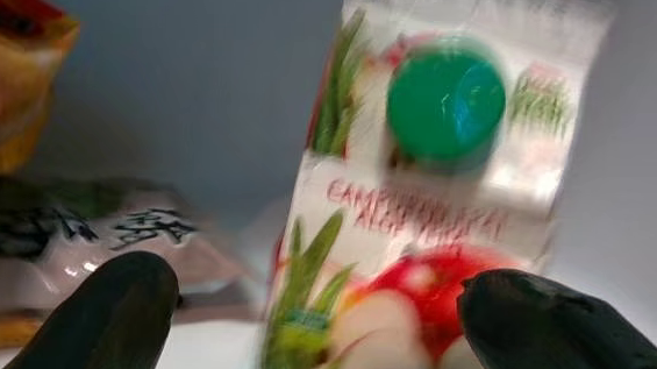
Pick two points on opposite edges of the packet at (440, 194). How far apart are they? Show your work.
Real size ≈ 7.8 cm
Endpoints: (303, 158), (553, 225)
Size in pixels = √((553 - 303)² + (225 - 158)²) = 259 px
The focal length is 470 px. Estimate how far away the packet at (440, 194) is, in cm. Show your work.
Distance from the camera = focal length × real size / size in pixels = 470 × 7.8 / 259 = 14.2 cm
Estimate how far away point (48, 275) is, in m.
0.135
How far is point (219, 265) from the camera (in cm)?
17.7
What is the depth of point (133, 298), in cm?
8.1
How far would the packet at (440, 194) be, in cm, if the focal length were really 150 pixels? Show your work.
Distance from the camera = focal length × real size / size in pixels = 150 × 7.8 / 259 = 4.5 cm
